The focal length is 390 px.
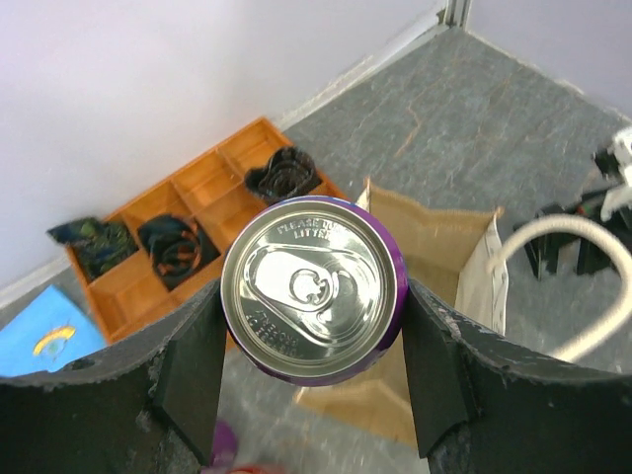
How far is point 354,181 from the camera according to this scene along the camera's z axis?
57.8 centimetres

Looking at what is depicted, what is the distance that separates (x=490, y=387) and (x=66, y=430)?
0.219ft

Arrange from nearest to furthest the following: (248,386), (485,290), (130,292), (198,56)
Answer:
(485,290), (248,386), (198,56), (130,292)

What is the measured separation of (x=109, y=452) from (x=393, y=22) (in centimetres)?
74.8

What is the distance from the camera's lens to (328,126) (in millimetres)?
638

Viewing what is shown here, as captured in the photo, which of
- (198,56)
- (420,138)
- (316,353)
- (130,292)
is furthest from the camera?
(420,138)

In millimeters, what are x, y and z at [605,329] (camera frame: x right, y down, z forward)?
(178, 58, 239)

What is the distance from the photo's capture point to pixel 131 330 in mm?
473

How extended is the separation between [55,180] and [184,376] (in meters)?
0.511

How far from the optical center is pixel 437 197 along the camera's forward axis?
545 millimetres

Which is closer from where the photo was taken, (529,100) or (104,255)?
(104,255)

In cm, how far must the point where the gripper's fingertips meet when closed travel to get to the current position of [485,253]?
24.2

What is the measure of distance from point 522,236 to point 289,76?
43.6 cm

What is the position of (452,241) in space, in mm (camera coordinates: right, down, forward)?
(133, 5, 391)

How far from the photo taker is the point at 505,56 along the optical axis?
25.88 inches

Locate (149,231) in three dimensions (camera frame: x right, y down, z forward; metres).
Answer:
(-0.224, -0.006, 0.499)

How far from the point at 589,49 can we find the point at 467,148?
0.247 metres

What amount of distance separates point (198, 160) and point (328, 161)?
0.196 metres

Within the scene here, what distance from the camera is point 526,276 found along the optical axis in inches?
18.62

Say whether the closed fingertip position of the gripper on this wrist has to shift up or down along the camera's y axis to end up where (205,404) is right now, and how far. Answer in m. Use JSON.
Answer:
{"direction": "down", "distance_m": 0.028}

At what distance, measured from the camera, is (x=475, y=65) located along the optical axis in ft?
2.156

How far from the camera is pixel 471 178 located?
55.2 cm

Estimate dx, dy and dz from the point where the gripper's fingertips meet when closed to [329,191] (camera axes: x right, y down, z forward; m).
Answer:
(0.012, -0.081, 0.378)

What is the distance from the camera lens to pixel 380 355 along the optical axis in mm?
119

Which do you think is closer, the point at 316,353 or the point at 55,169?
the point at 316,353

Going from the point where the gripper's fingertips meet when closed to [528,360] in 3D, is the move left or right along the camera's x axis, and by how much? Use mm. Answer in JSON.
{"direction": "right", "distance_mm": 42}

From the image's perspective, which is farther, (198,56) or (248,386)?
(198,56)
